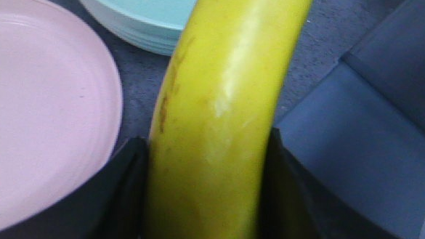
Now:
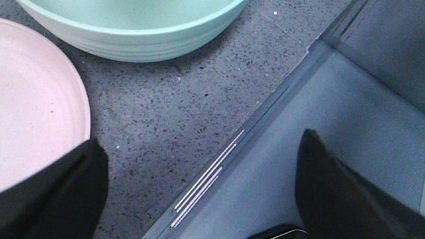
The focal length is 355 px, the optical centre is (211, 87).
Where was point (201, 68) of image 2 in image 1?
hidden
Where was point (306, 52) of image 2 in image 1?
[336, 63]
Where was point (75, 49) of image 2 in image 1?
[112, 35]
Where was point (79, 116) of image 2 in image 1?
[109, 103]
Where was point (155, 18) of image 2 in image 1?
[189, 14]
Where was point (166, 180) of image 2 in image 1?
hidden
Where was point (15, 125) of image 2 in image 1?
[46, 105]
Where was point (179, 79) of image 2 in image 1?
hidden
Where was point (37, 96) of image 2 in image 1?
[69, 79]
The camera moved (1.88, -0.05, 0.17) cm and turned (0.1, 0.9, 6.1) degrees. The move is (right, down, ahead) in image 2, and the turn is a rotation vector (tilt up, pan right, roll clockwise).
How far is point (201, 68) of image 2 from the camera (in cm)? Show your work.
Match in image 1: hidden, so can't triangulate
Estimated depth ≈ 30.5 cm
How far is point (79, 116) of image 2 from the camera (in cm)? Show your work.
Match in image 1: (109, 103)
Lens distortion: small
Without the rotation = (109, 103) rotated by (-0.1, -0.9, -6.1) degrees = (105, 115)
Parallax in x = 105 - 79 = 26 px
Pixels from centre = 105 - 211 = -106 px
Depth = (focal length * move right - pixels from centre * move ahead) / parallax = (355 * 1.88 - (-106) * 0.17) / 26 = (667.4 - (-18.02)) / 26 = 685.42 / 26 = 26.4 cm
